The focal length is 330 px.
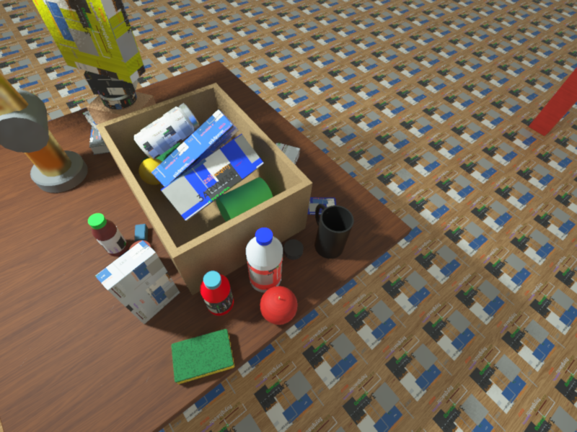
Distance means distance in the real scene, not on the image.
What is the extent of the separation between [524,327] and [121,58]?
64.20 inches

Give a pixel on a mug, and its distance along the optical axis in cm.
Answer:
(334, 221), 75.0 cm

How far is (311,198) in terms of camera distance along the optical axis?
857 mm

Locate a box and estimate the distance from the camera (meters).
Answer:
(139, 281), 0.563 meters

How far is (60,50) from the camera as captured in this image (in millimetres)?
768

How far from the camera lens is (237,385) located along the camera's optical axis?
3.766ft

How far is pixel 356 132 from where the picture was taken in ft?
6.307

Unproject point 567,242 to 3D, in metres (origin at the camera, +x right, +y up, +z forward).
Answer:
(1.312, -0.124, 1.551)

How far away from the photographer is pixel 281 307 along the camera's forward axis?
0.623 metres

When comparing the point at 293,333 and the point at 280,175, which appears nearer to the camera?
the point at 280,175

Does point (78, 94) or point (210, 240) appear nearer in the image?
point (210, 240)

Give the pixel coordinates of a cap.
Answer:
[293,249]

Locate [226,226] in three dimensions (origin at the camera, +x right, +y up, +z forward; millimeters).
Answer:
(-113, -19, 597)

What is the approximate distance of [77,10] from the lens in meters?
0.663

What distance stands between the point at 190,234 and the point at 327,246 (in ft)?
1.056

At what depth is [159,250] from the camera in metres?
0.753

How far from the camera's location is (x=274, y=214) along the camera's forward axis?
0.661 meters

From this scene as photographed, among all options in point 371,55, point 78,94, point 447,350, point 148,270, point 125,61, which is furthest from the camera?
point 371,55

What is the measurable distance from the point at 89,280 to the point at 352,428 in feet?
3.066

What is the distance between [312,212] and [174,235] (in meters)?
0.338
